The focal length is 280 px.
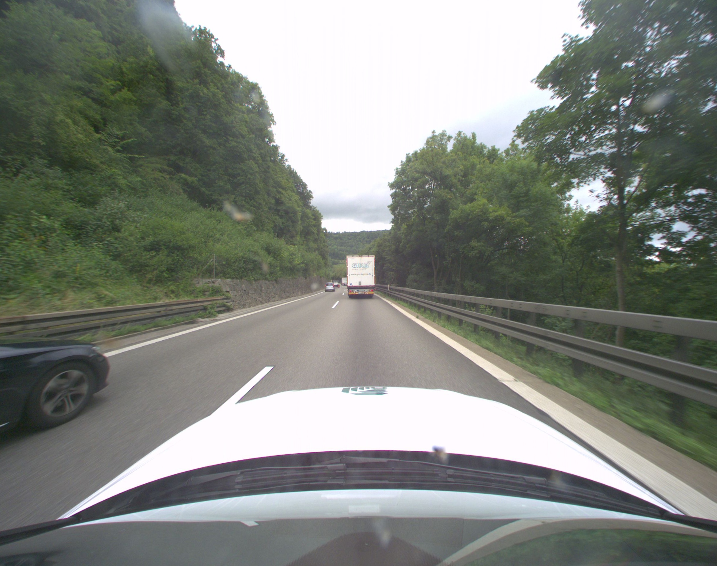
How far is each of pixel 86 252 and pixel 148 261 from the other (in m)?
1.95

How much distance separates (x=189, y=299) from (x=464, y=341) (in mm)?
12214

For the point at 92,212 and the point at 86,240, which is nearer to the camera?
the point at 86,240

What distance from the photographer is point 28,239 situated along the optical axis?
31.6 ft

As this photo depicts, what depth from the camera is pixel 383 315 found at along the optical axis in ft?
43.9

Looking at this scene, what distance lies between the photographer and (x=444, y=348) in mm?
6426

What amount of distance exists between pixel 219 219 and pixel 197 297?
30.1 feet

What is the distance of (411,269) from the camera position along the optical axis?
132 feet

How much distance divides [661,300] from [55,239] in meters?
20.7

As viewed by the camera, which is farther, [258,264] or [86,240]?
[258,264]

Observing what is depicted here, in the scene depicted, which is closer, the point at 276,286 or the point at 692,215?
the point at 692,215

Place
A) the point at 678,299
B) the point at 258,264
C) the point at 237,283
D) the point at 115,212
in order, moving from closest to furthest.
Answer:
the point at 678,299 → the point at 115,212 → the point at 237,283 → the point at 258,264

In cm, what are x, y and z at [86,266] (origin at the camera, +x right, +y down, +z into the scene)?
(-939, -57, 964)

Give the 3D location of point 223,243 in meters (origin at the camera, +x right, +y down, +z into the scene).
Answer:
(-7.81, -2.26, 16.18)

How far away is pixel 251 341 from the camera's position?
7.31 metres

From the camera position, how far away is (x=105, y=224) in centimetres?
1283

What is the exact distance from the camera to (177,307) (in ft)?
34.4

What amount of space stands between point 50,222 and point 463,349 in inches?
575

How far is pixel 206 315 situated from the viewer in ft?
39.6

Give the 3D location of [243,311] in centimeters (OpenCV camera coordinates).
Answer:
(-630, 152, 1522)

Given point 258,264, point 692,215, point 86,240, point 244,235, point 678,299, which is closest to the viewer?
point 678,299

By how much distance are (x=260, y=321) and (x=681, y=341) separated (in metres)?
10.9

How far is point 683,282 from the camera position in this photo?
32.1 ft
